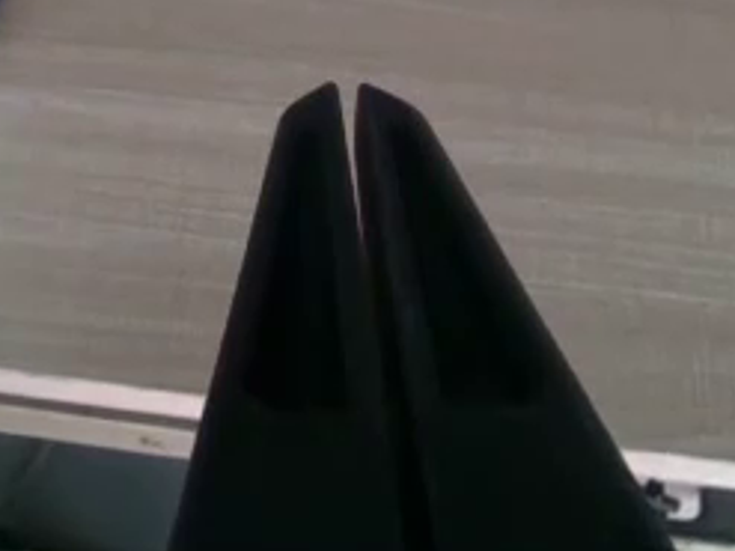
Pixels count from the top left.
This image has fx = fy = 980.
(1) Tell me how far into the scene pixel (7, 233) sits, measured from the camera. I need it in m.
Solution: 0.404
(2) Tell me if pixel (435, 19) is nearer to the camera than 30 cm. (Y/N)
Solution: N
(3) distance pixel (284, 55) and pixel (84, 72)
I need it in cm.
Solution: 9.5
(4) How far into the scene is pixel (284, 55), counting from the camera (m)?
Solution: 0.458
